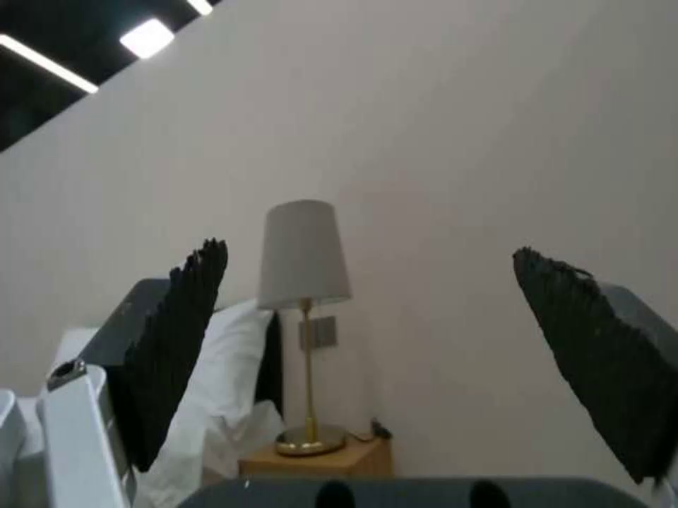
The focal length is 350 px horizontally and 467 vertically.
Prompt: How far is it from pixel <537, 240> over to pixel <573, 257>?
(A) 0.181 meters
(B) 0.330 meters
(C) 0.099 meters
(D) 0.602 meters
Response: C

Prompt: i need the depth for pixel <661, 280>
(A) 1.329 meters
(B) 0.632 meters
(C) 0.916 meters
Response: C

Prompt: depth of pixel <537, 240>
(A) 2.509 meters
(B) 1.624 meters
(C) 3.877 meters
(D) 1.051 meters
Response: D

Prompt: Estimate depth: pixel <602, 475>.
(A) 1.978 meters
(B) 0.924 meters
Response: B

